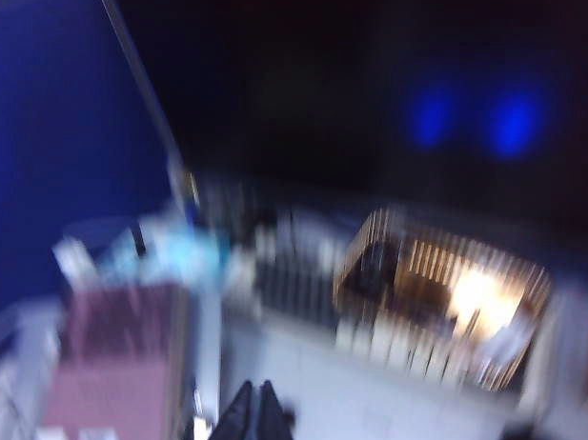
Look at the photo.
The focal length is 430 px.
Q1. Depth comparison between the spot at pixel (433, 214) and the spot at pixel (222, 282): which is farther?
A1. spot at pixel (222, 282)

Q2. how far the spot at pixel (222, 282) from the spot at pixel (511, 179)
(in meters)
A2. 0.424

Q3. Which lies at the greater depth: the spot at pixel (511, 179) or the spot at pixel (331, 390)?
A3. spot at pixel (331, 390)

Q4. Which one is farther, camera-wise: the spot at pixel (352, 45) or the spot at pixel (30, 4)?
A4. spot at pixel (30, 4)

